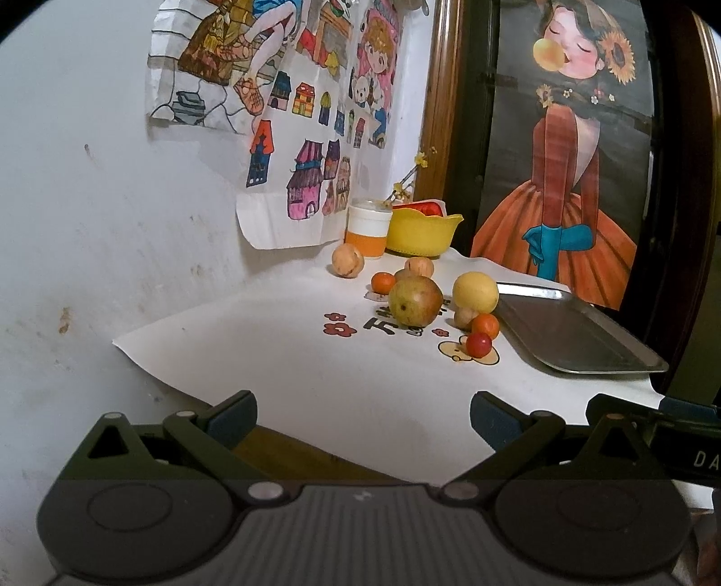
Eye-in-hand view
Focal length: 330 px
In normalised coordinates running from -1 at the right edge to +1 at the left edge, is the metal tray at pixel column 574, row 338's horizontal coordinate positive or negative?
Negative.
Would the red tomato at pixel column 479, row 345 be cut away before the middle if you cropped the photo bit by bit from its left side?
No.
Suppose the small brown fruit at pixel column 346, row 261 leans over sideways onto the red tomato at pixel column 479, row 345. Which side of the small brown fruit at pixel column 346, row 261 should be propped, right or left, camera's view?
Right.
